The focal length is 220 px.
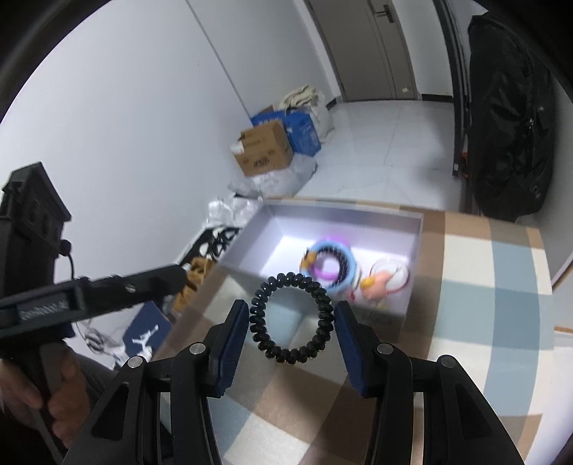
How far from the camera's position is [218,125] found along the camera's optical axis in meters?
1.012

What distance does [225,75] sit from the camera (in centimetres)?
93.2

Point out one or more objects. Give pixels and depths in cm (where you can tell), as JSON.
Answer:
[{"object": "box", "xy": [343, 214], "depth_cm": 21.7}, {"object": "pink pig charm", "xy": [380, 280], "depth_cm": 18.9}, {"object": "black coil hair tie", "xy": [291, 319]}, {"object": "checked cloth table", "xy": [484, 303]}, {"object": "purple band", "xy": [331, 265]}]

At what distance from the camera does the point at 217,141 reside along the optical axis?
1036 mm

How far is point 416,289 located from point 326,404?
136 millimetres

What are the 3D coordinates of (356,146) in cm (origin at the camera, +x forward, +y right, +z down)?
(125.5, 40.7, -64.5)

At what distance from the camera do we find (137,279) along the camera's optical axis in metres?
0.099

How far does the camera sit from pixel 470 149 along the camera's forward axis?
1.191 ft

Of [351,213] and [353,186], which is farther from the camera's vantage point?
[353,186]

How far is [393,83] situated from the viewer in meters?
1.595

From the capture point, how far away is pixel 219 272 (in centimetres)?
30.1

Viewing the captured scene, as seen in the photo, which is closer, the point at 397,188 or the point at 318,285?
the point at 318,285

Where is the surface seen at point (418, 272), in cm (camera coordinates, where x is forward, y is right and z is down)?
(20.1, 12.9, 2.5)

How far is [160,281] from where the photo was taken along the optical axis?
0.367 ft

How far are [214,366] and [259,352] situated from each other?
0.497 feet

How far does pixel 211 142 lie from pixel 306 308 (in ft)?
3.595

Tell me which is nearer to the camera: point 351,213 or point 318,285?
point 318,285

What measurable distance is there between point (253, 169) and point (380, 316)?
111.4cm
